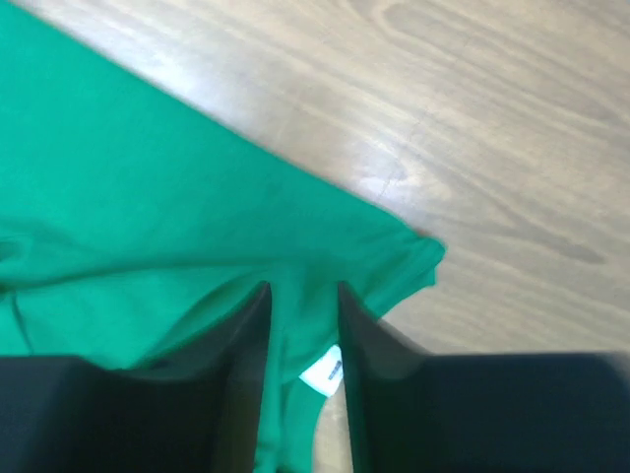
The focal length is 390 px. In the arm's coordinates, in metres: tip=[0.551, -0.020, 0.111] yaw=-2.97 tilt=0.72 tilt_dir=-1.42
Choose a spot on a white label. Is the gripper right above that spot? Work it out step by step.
White label: at (323, 373)
Where the gripper would land: (306, 250)
Gap right in the picture ≈ 0.010 m
Gap up in the picture ≈ -0.080 m
Picture right, in the arm's axes = (cos(yaw), sin(yaw)) = (cos(-2.97), sin(-2.97)) = (-0.985, -0.171)
Picture up, in the arm's axes = (-sin(yaw), cos(yaw)) = (0.171, -0.985)
Move = gap right * picture right + gap up * picture up = 0.010 * (-0.985, -0.171) + (-0.080) * (0.171, -0.985) = (-0.024, 0.077) m
Target = tip + move = (0.551, -0.020) + (-0.024, 0.077) = (0.527, 0.057) m
Distance to move = sqrt((-0.024)^2 + 0.077^2) = 0.081 m
Lined up (within 0.02 m)? 0.081 >= 0.02, so no
